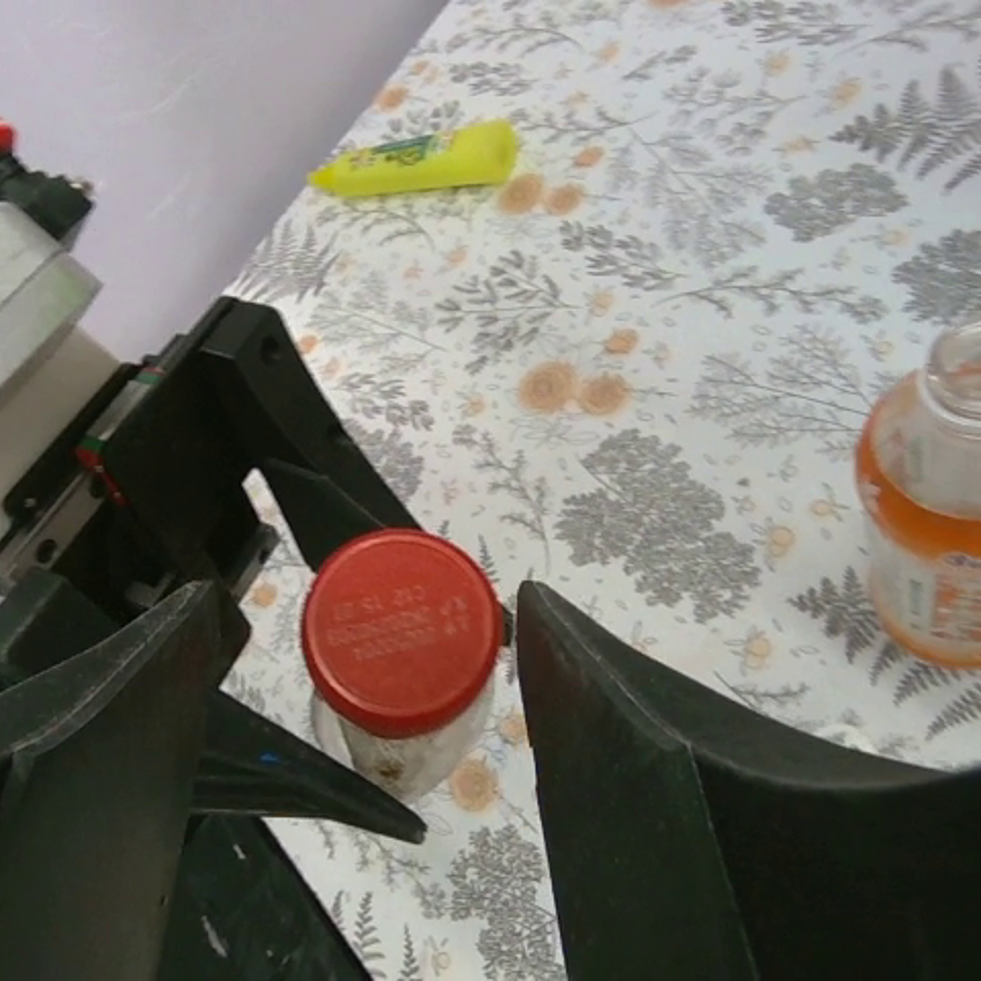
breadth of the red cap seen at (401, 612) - 3.7 cm.
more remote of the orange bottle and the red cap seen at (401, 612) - The orange bottle.
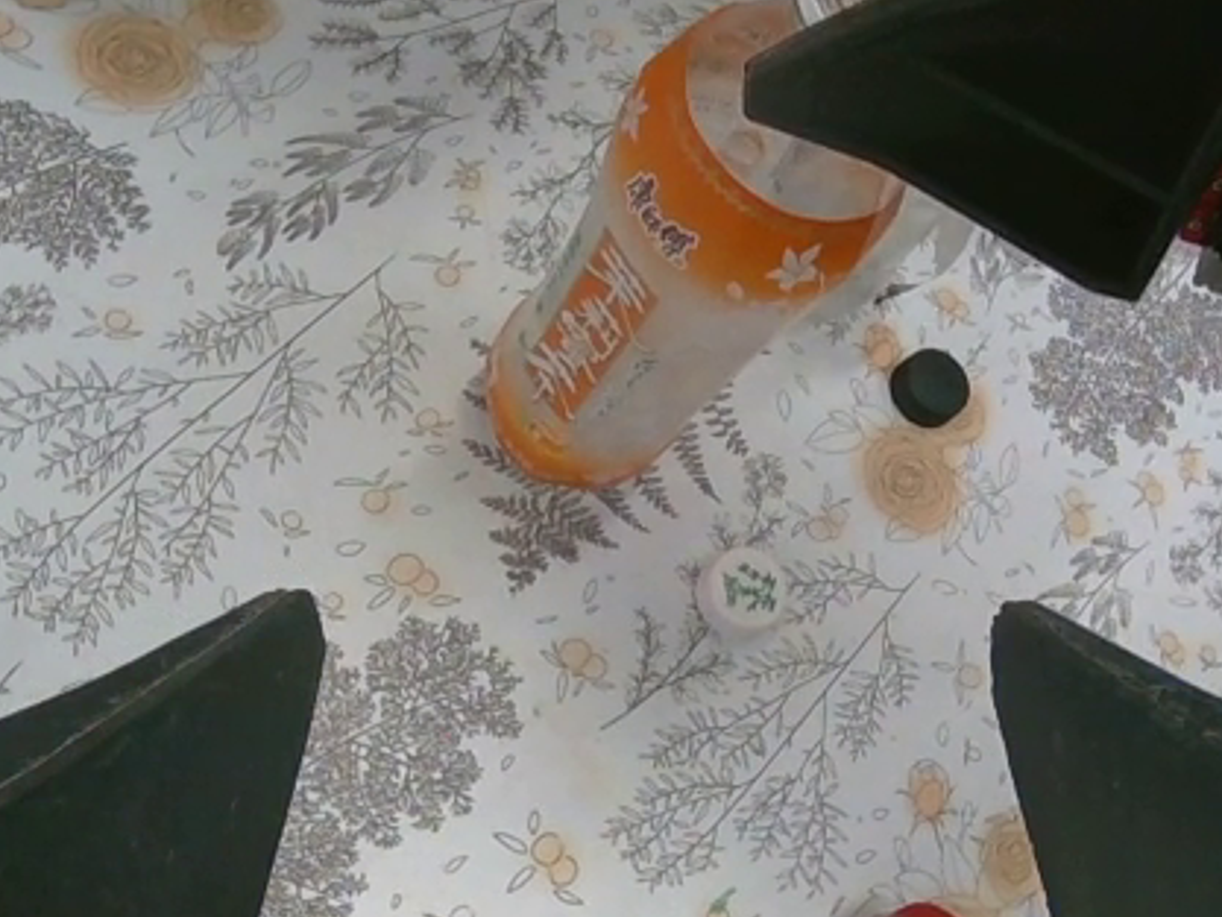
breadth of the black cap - 3.0 cm.
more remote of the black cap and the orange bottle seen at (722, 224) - The black cap.
